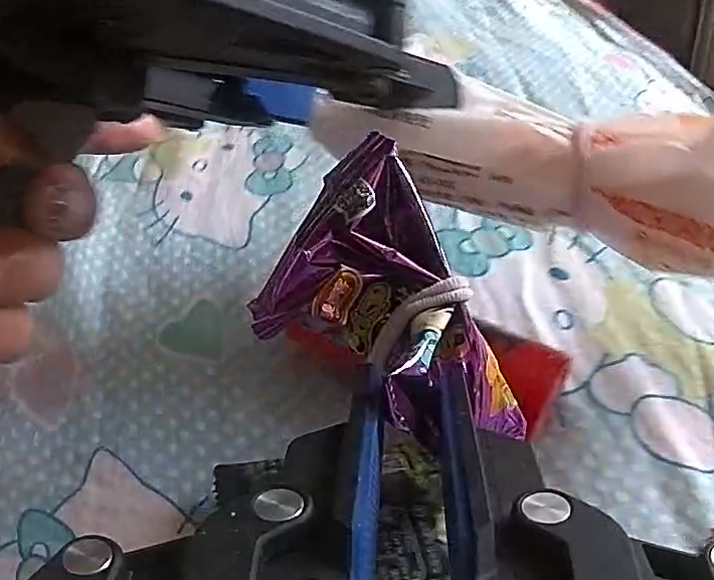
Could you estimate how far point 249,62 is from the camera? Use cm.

I'd estimate 12.0 centimeters.

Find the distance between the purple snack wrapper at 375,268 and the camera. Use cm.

Somewhere near 13.7 centimeters.

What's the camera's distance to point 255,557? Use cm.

Estimated at 7.1 centimeters.

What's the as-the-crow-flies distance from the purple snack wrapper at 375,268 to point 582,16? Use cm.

roughly 41.0 centimeters

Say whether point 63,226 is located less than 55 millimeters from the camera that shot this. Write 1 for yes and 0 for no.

0

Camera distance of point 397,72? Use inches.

The depth is 5.2 inches.

